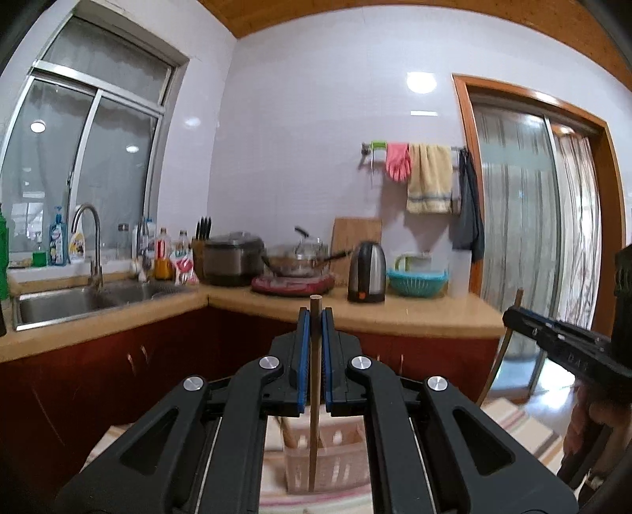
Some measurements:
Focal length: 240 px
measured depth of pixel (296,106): 1.38 m
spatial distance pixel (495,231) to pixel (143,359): 1.90 m
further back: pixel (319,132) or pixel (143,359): pixel (319,132)
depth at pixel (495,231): 1.25 m
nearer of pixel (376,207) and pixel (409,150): pixel (409,150)
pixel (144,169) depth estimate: 1.23 m
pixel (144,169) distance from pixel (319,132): 1.17 m
